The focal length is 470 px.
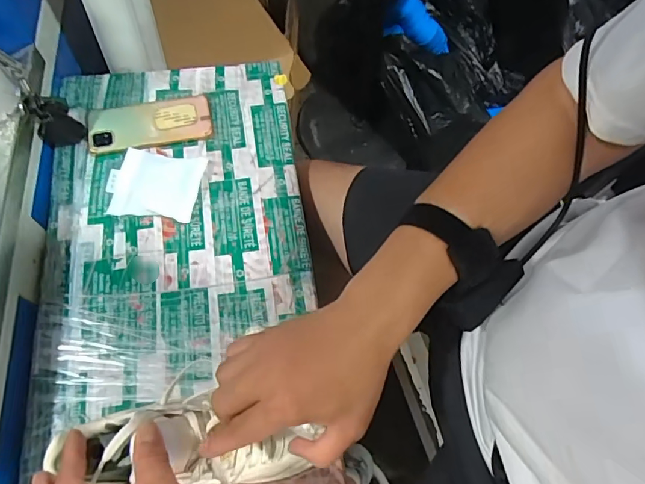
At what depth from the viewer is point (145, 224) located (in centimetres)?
59.0

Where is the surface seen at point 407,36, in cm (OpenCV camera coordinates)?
(22.2, -54.0, 123.6)

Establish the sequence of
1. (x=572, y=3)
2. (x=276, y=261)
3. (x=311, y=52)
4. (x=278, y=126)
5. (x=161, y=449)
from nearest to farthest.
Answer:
1. (x=161, y=449)
2. (x=276, y=261)
3. (x=278, y=126)
4. (x=572, y=3)
5. (x=311, y=52)

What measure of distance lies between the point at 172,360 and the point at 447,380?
296mm

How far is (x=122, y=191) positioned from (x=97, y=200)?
0.144 ft

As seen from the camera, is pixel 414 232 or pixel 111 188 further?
pixel 111 188

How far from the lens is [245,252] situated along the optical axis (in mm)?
579

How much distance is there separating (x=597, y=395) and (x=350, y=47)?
144.6 centimetres

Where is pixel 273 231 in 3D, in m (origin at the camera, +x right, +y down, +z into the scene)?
(-0.062, -0.013, 0.592)

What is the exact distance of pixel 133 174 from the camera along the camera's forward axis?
0.597m

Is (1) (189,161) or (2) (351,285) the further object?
(1) (189,161)

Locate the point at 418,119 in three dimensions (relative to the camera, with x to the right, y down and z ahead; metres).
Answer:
(0.268, -0.342, 1.313)

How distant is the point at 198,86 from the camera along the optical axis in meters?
0.691

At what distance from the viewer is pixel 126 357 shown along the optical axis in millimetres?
517

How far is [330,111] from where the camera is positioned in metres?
1.532

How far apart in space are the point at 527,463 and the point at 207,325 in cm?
34.9

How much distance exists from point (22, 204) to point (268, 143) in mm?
309

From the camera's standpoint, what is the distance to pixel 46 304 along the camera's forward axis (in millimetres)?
537

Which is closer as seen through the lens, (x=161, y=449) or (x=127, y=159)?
(x=161, y=449)

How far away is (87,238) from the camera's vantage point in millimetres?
576

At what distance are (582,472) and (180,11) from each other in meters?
1.161

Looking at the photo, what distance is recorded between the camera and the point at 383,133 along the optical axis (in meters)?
1.413

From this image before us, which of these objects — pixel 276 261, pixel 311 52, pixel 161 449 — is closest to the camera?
pixel 161 449
